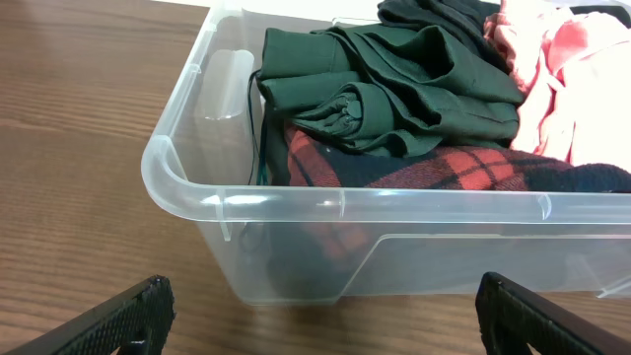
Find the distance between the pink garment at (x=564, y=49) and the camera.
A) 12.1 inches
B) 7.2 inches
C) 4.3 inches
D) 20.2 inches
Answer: B
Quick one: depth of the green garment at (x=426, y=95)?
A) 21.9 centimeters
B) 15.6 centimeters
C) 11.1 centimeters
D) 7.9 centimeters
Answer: B
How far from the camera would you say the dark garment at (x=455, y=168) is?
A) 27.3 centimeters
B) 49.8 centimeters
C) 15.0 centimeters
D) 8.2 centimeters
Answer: C
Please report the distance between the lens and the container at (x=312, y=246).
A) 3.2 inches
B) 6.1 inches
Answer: B
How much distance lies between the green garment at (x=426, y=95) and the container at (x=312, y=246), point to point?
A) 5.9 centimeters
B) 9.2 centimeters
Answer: B
